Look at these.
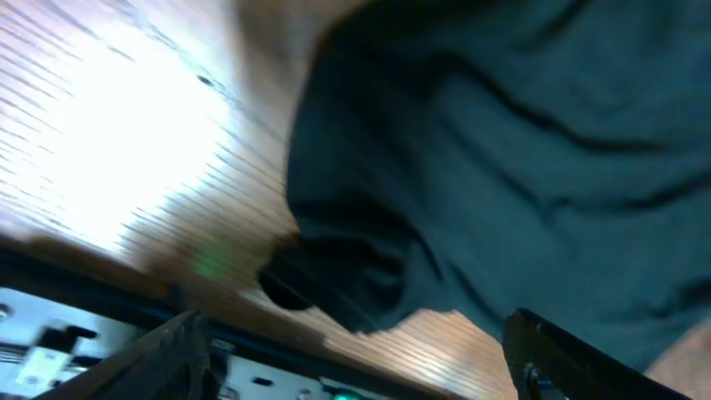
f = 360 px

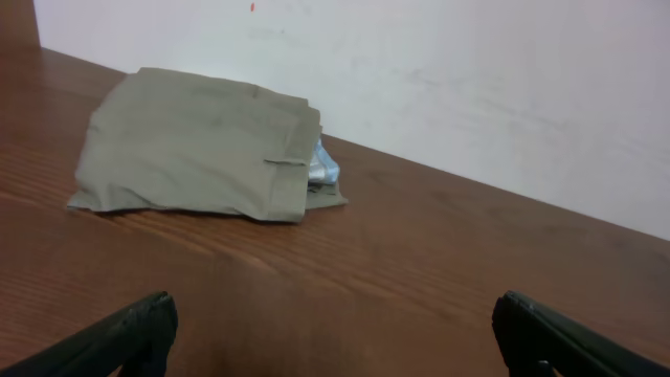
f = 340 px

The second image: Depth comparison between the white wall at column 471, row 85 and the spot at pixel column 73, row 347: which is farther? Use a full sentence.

Out of the white wall at column 471, row 85 and the spot at pixel column 73, row 347, the one further from the camera is the white wall at column 471, row 85.

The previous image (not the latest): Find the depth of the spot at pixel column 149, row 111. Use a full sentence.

The spot at pixel column 149, row 111 sits 6.8 in from the camera.

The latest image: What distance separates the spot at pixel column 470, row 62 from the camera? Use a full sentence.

The camera is separated from the spot at pixel column 470, row 62 by 21.4 in.

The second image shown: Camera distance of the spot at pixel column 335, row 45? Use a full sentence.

Measured from the camera, the spot at pixel column 335, row 45 is 21.6 in away.

